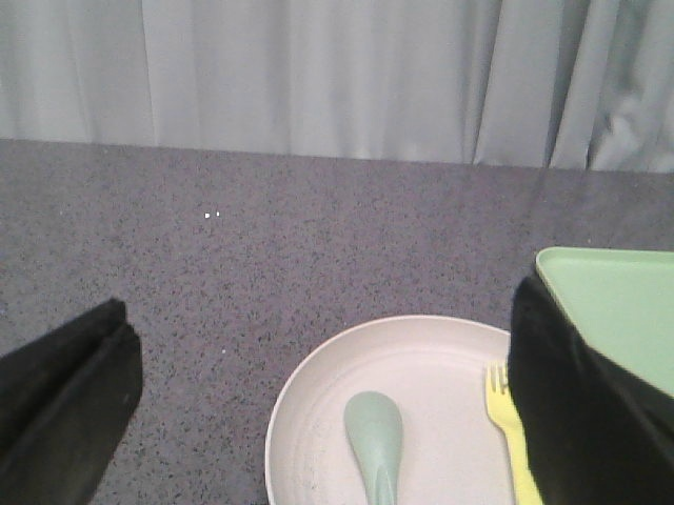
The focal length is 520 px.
i need the depth for the point at (333, 437)
[cm] Reply in plain English. I'd say 33.0 cm.
Determine whether the point at (560, 275) is located at a distance greater than 120 cm from the camera. True or false? False.
distance camera the point at (390, 81)
[cm] Reply in plain English. 67.7 cm.
Roughly how far is the point at (390, 81) from the point at (632, 134) in the actual scene? [cm] Reply in plain English. That's roughly 34.8 cm.
depth from camera for the point at (339, 259)
[cm] Reply in plain English. Depth: 50.5 cm.
Find out if the point at (97, 394) is farther than 10 cm from the camera
True or false? False.
Is the point at (313, 145) less than 160 cm out from the lens? True or false? True.
